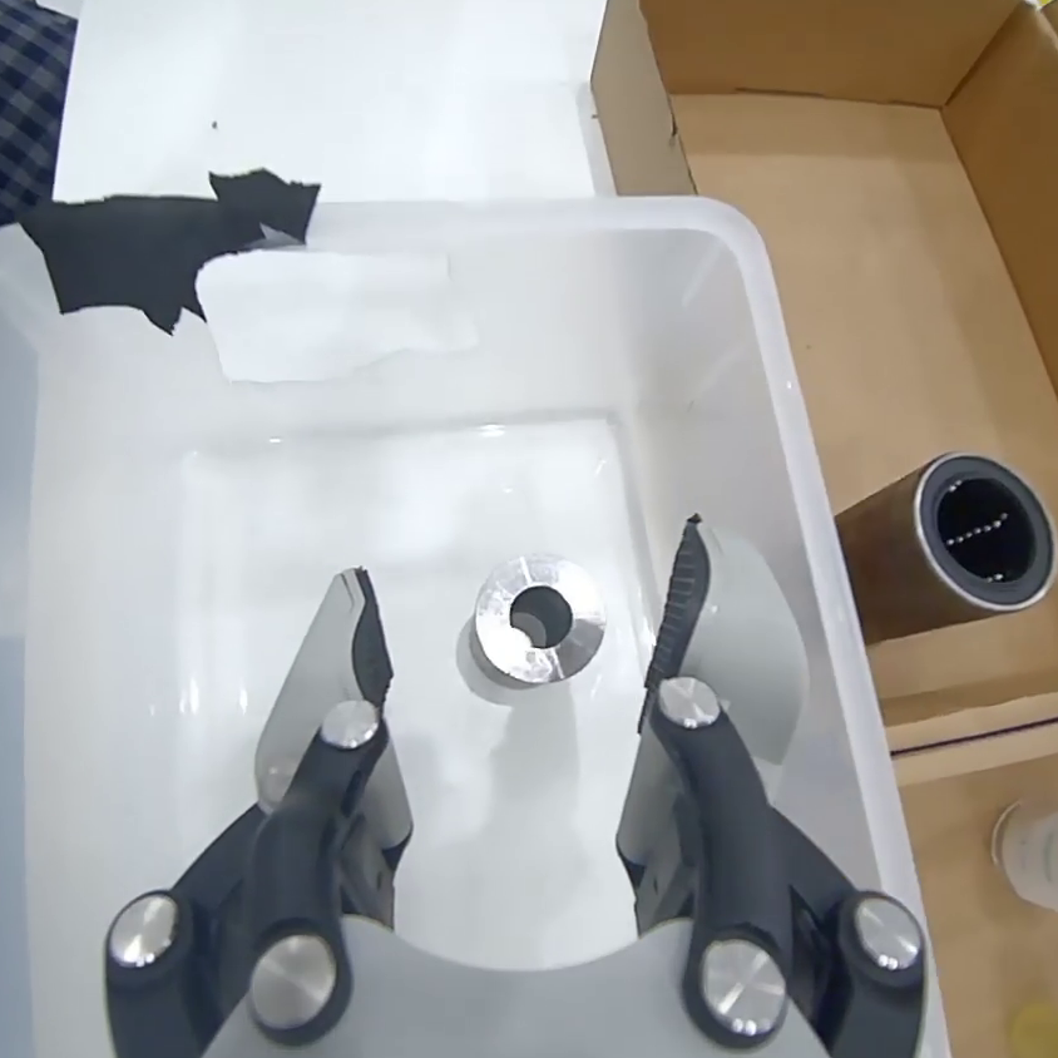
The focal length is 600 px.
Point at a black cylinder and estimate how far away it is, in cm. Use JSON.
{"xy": [980, 547], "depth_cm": 19.1}
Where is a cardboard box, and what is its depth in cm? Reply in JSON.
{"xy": [1019, 262], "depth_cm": 28.4}
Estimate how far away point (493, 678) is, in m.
0.211
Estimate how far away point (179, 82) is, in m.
0.265
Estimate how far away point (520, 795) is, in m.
0.211
